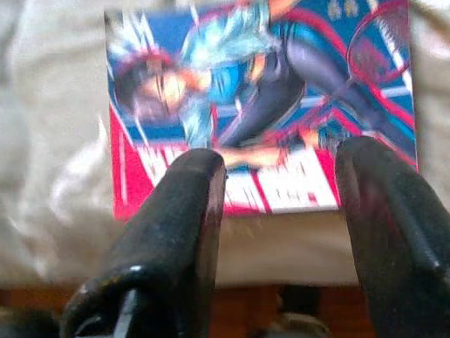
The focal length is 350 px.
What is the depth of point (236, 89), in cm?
24.6
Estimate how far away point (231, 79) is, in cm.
24.6
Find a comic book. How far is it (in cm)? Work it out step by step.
Position in the image: (265, 82)
Endpoints: (110, 112), (411, 98)
Span in the image = √((411 − 110)² + (112 − 98)²) = 301 px
Actual span ≈ 21.2 cm
Depth = focal length × actual span ÷ span in the image = 350 × 21.2 ÷ 301 = 24.7 cm
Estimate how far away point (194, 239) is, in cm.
6.0
